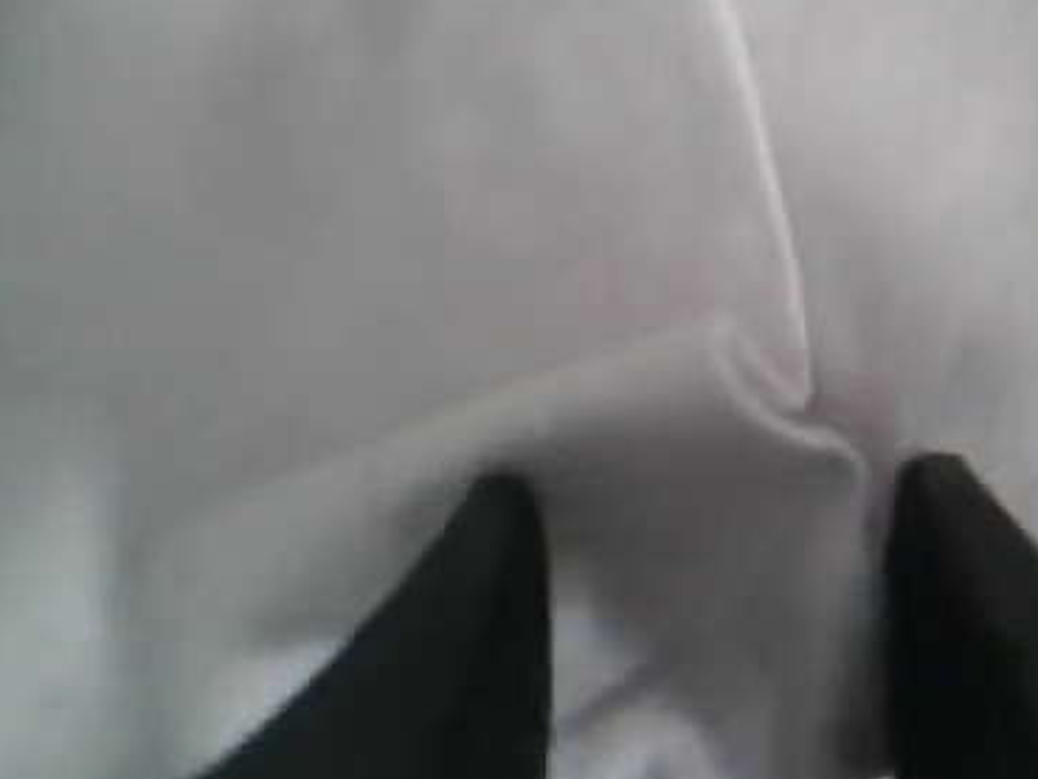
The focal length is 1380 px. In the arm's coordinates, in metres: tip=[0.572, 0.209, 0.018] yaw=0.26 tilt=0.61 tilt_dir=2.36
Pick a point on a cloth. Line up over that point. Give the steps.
Cloth: at (392, 21)
Going straight down, the gripper lands at: (746, 584)
Error right in the image ≈ -0.040 m
Error up in the image ≈ 0.056 m
Image right, in the arm's axes = (cos(yaw), sin(yaw)) = (cos(0.26), sin(0.26)) = (0.966, 0.257)
Image up, in the arm's axes = (-sin(yaw), cos(yaw)) = (-0.257, 0.966)
Move = error right × image right + error up × image up = -0.040 × (0.966, 0.257) + 0.056 × (-0.257, 0.966) = (-0.053, 0.044) m
New position = tip + move = (0.572, 0.209) + (-0.053, 0.044) = (0.519, 0.253) m
Distance to move = √((-0.053)² + 0.044²) = 0.069 m
Lined up before moving (within 0.02 m)? 0.069 ≥ 0.02, so no
